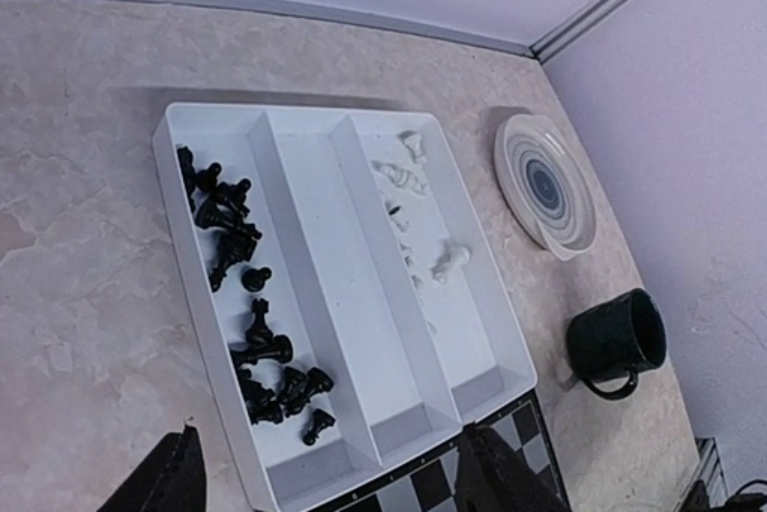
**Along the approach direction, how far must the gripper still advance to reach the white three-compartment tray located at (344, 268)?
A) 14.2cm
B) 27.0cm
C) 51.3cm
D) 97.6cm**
B

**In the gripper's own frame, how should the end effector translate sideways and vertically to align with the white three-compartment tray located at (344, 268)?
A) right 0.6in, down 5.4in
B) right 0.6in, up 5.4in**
A

